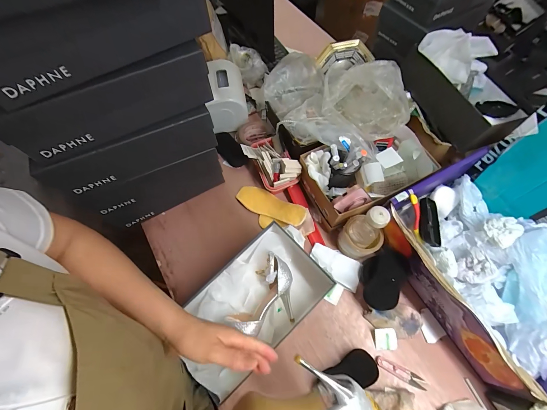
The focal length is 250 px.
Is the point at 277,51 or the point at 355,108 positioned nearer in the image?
the point at 355,108

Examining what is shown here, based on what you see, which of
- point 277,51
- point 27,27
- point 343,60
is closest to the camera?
point 27,27

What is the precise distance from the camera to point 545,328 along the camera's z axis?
0.430 meters

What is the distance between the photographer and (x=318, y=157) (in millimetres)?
624

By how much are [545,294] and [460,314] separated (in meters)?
0.158

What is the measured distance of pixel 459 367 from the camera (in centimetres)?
52.0

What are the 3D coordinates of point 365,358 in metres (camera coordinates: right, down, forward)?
(0.194, 0.322, 0.517)

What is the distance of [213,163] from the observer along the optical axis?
1.946 feet

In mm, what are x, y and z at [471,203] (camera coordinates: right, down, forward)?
(451, -4, 561)

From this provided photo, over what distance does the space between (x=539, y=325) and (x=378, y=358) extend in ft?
0.949

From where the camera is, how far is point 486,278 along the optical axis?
0.491 m

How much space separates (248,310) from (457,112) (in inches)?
27.73

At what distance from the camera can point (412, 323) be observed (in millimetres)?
542

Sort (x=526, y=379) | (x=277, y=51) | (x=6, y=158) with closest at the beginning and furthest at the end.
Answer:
(x=6, y=158)
(x=526, y=379)
(x=277, y=51)

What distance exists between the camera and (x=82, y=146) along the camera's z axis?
1.281 feet

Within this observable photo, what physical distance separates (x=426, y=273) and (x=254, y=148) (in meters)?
0.515

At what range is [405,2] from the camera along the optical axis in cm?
74.0

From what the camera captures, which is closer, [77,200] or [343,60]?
[77,200]

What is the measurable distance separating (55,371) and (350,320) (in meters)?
0.517

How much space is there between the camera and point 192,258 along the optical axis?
0.645 metres

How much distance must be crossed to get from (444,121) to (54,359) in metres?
0.858

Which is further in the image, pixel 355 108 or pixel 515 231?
pixel 355 108

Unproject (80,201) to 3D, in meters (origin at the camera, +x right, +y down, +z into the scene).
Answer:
(-0.373, -0.006, 0.478)
